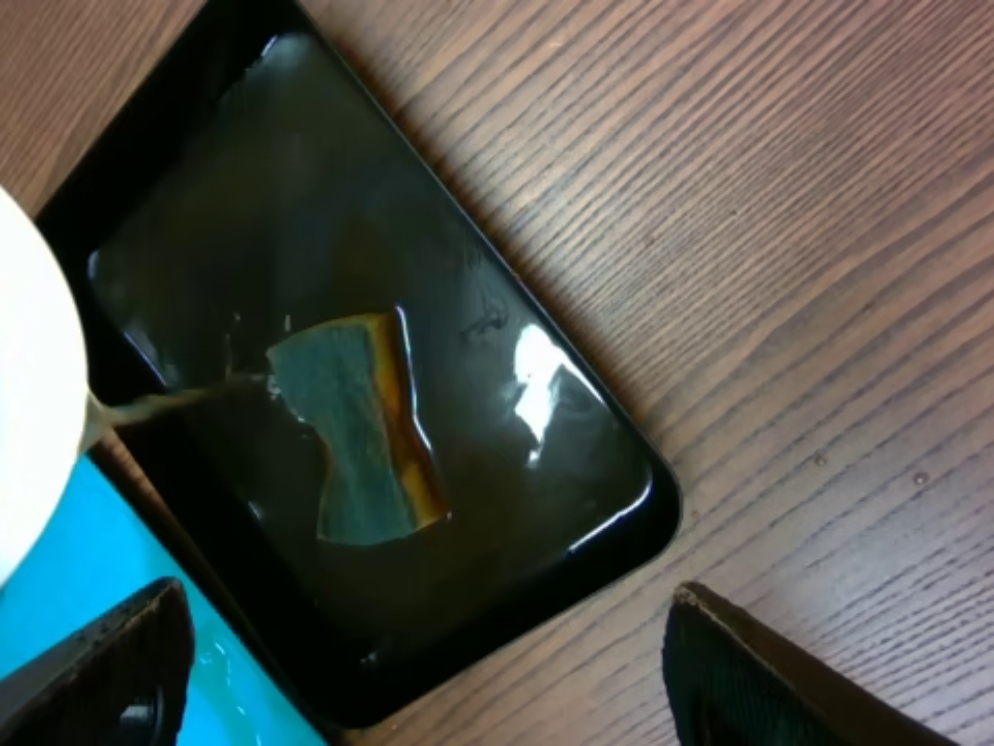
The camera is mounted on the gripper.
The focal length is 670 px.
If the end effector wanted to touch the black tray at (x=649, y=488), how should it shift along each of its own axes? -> 8.8 cm right, 8.2 cm down, 15.3 cm forward
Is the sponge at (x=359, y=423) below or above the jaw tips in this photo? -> above
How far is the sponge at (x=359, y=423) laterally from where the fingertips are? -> 2.9 cm left
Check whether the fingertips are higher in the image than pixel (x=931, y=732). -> yes
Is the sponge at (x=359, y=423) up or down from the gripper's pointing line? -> down
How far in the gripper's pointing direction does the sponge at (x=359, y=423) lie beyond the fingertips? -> 17.6 cm
